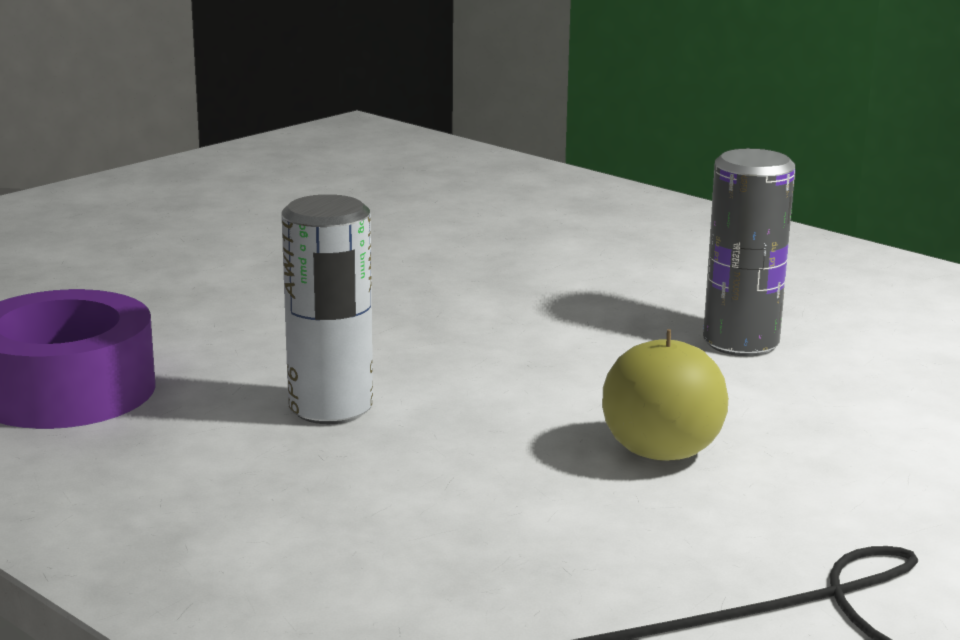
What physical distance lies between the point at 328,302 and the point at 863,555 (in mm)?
340

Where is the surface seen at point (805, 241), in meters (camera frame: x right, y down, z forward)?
(0.269, -0.065, 1.325)

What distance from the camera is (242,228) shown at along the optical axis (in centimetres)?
134.0

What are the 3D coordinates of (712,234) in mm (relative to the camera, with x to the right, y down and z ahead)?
(157, -58, 1082)

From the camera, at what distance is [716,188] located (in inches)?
42.05

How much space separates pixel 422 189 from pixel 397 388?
1.446 ft

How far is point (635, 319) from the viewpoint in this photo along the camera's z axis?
3.798 ft

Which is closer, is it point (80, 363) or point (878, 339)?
point (80, 363)

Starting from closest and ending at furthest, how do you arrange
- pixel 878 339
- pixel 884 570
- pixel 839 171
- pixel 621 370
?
pixel 884 570 → pixel 621 370 → pixel 878 339 → pixel 839 171

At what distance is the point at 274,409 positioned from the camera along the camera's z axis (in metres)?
1.007

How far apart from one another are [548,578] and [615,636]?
66 millimetres

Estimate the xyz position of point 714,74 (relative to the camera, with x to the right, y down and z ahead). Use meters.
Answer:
(0.343, -0.359, 2.344)

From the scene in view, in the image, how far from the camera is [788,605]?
0.796m

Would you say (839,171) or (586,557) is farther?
(839,171)

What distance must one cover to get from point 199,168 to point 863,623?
35.52 inches

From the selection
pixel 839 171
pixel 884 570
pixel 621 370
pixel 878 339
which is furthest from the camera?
pixel 839 171

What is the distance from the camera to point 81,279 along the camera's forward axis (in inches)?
48.08

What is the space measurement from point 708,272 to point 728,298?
1.00 inches

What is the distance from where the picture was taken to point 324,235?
0.938m

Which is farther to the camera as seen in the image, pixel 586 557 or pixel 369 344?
pixel 369 344

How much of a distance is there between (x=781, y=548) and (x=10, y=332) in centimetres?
50.8

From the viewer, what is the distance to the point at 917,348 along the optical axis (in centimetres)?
111.3

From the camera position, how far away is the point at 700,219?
1.377 meters
